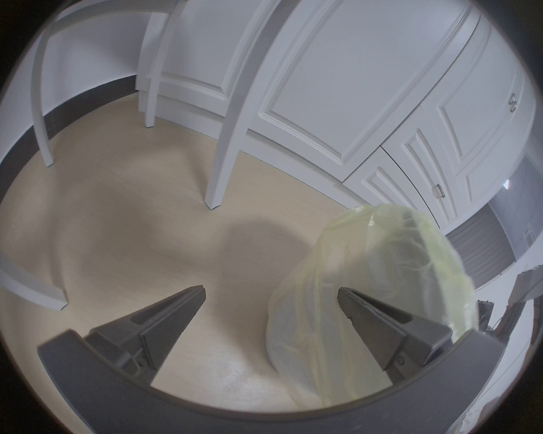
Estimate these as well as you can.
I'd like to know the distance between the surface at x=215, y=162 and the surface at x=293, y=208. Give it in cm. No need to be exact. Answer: 26
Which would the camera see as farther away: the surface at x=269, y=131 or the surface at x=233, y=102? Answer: surface at x=269, y=131
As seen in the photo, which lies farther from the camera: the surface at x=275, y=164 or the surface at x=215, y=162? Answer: surface at x=275, y=164
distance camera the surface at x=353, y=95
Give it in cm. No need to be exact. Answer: 27
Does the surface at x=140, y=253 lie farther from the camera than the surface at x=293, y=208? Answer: no
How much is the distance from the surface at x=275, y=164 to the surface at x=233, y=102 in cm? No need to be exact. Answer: 35
